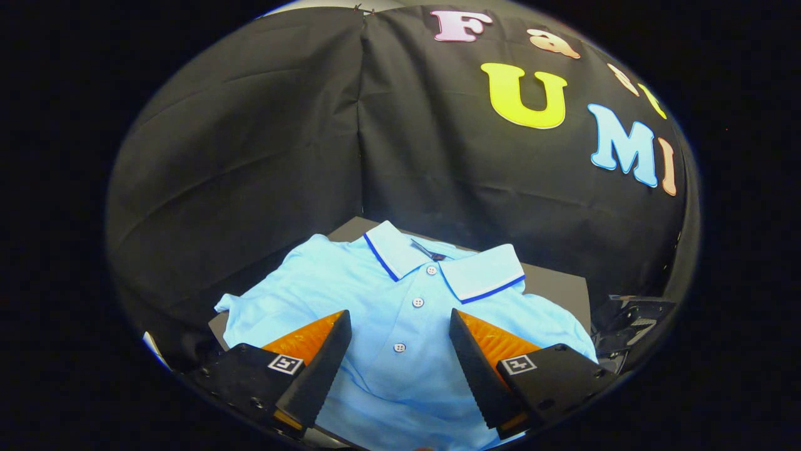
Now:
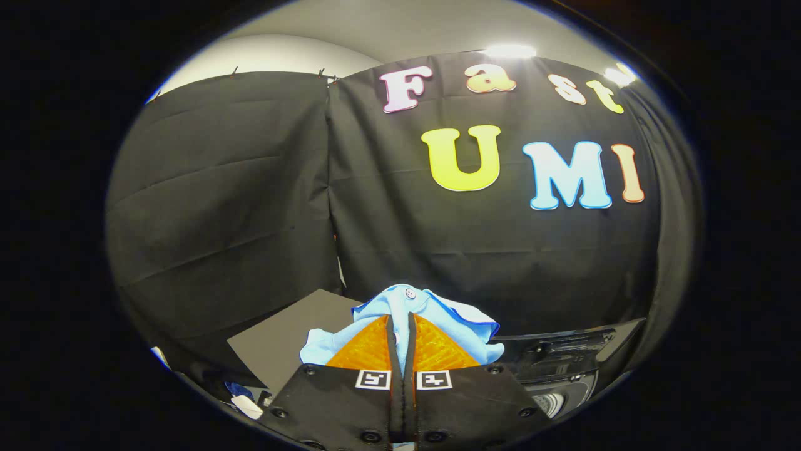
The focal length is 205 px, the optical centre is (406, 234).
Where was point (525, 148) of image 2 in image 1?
[590, 106]
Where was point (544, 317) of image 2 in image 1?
hidden
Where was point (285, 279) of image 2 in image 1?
[295, 211]
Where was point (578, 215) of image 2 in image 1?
[630, 185]
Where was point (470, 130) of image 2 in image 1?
[537, 74]
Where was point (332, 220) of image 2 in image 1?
[359, 137]
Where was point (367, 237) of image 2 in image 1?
[400, 162]
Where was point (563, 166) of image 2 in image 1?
[623, 135]
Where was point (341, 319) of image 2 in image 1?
hidden
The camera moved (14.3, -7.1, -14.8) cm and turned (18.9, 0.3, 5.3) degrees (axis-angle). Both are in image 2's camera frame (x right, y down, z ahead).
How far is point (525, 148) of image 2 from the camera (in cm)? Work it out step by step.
In image 1: (590, 106)
Lens distortion: too large to triangulate
Estimated depth ≈ 64.1 cm
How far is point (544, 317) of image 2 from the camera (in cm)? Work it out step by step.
In image 1: hidden, so can't triangulate
Estimated depth ≈ 72.0 cm
